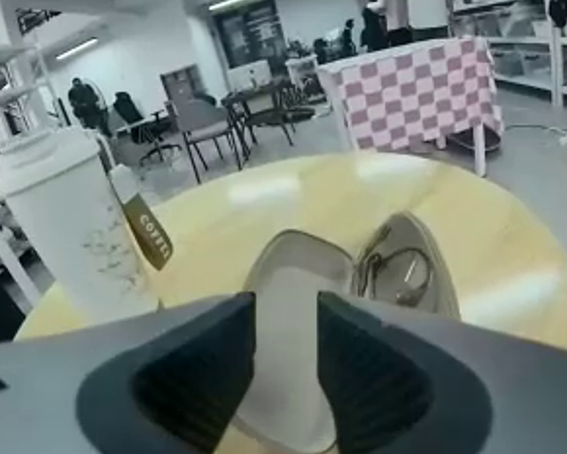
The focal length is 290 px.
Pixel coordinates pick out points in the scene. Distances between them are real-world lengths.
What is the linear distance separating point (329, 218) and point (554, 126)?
2.442 m

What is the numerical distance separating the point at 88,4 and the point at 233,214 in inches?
206.69

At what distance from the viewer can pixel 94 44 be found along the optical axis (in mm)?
4149

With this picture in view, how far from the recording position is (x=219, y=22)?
4.273 meters

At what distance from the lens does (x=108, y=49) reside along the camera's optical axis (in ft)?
13.812

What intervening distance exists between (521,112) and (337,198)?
270.2 centimetres

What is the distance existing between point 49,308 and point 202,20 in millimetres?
5603

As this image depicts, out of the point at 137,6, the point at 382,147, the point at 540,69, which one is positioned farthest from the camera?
the point at 137,6

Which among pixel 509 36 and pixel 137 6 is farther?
pixel 137 6

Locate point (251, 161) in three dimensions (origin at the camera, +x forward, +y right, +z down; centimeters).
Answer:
(292.4, -33.1, -65.5)

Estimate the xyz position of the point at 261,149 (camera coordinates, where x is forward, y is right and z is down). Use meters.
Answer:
(3.144, -0.250, -0.838)

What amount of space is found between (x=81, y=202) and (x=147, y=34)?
5526mm

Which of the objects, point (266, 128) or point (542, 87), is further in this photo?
point (266, 128)

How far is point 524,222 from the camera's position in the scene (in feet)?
0.792

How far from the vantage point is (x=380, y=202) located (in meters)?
0.351

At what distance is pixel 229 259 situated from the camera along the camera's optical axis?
34.2cm

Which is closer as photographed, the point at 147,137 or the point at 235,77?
the point at 235,77

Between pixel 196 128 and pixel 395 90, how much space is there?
1749 millimetres

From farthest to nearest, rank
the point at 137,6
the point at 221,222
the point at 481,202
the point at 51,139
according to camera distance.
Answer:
the point at 137,6, the point at 221,222, the point at 481,202, the point at 51,139

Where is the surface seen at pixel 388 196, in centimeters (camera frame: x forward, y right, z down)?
(35.7, 13.0, -3.5)

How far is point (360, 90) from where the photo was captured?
122.6 cm

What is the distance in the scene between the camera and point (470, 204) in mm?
293

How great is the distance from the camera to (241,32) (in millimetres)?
4361
